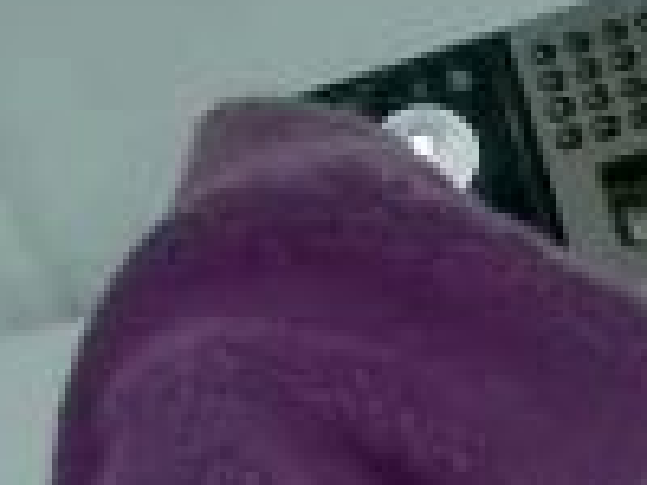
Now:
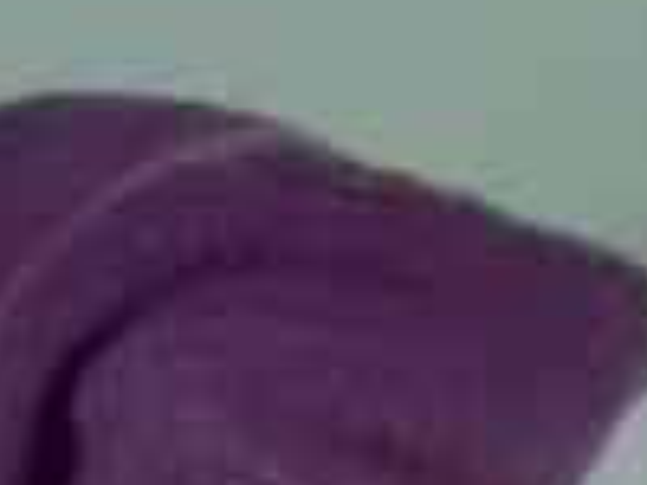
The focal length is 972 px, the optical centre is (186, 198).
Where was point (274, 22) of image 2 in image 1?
out of view
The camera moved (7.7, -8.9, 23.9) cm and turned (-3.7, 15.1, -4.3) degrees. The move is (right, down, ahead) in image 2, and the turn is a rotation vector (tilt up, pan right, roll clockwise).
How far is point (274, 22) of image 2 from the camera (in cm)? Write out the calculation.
In image 1: out of view, so can't triangulate
Estimated depth ~ 30.0 cm
